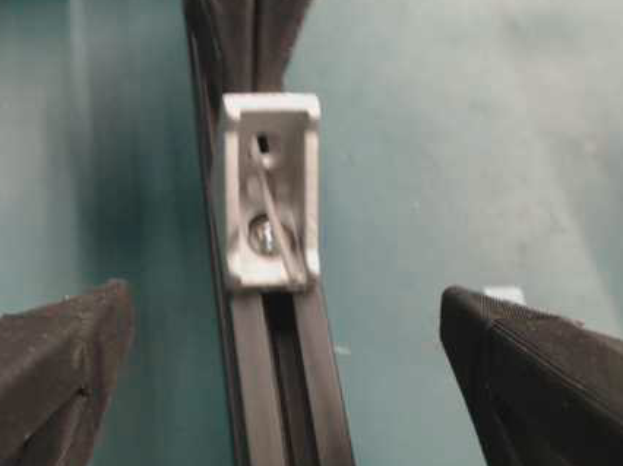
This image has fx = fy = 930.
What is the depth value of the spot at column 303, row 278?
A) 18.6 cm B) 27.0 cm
A
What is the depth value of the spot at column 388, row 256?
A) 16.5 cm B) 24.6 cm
B
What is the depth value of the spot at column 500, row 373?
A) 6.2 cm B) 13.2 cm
B
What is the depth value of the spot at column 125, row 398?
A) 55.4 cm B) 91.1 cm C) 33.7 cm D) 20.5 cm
D
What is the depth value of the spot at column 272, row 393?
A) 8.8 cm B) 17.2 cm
B
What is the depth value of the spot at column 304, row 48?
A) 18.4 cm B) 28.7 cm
B
